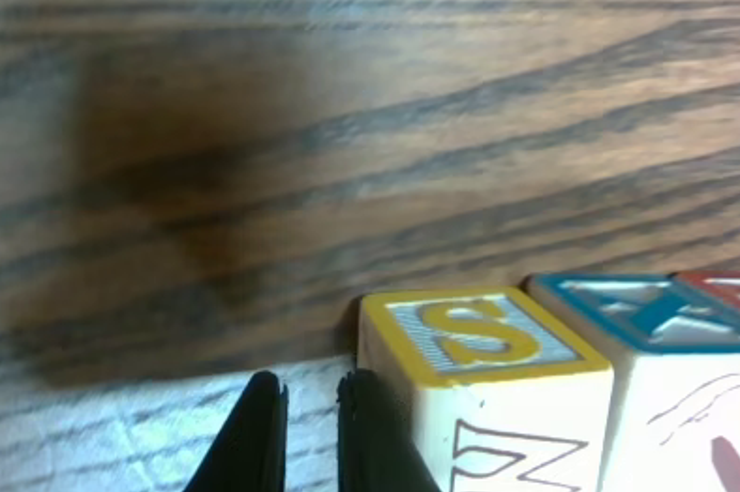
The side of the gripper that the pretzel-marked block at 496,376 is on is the right.
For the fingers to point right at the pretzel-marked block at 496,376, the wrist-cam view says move up.
